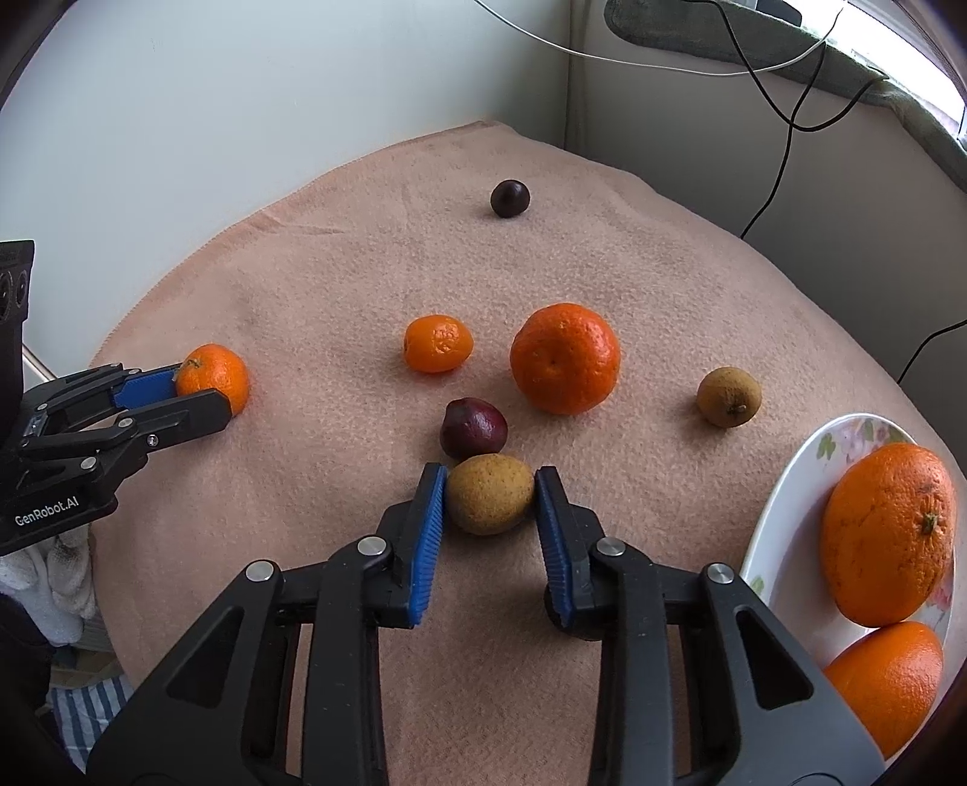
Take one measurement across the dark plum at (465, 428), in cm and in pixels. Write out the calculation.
Physical size: about 2.4 cm
Opposite edges: (440, 434), (505, 420)
Apparent size = sqrt((505 - 440)^2 + (434 - 420)^2) = 66 px
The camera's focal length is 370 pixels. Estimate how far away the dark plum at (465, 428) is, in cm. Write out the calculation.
Distance from the camera = focal length * physical size / apparent size = 370 * 2.4 / 66 = 13.5 cm
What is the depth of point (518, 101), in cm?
32.8
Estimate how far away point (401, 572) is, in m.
0.073
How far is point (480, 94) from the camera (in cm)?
29.3
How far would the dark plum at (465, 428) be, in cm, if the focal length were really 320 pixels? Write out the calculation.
Distance from the camera = focal length * physical size / apparent size = 320 * 2.4 / 66 = 11.6 cm
